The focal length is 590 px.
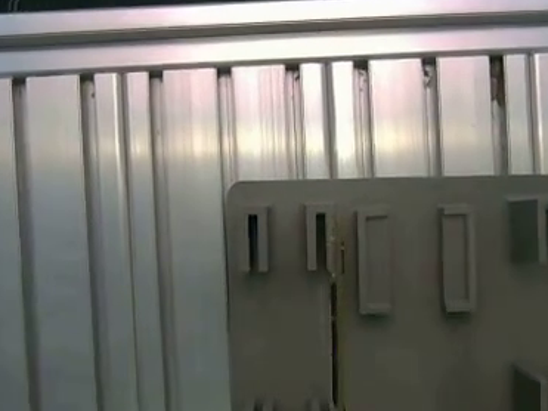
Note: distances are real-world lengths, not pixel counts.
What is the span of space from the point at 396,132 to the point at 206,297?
0.146m

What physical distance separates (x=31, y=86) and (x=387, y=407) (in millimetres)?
276

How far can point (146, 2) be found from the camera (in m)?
1.196

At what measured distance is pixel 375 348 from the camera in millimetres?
328

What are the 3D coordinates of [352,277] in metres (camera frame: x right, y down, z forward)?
(0.043, 0.039, 0.318)

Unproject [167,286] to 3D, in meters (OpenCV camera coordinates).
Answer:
(-0.062, 0.047, 0.345)

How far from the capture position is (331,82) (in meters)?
0.341

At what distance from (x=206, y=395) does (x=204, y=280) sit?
6.7 centimetres

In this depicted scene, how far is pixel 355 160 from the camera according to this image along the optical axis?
339 millimetres

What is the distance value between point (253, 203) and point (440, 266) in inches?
4.39

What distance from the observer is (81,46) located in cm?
34.7

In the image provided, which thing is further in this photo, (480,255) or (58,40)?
(58,40)

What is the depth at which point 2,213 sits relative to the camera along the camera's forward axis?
34.7 cm

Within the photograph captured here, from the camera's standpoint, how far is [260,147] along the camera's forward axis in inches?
13.44

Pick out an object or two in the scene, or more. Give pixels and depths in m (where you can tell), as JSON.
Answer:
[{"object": "grey fixture plate", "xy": [408, 355], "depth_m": 0.327}, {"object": "ram", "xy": [337, 318]}]

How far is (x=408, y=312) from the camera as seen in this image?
327mm

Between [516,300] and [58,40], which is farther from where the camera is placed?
[58,40]
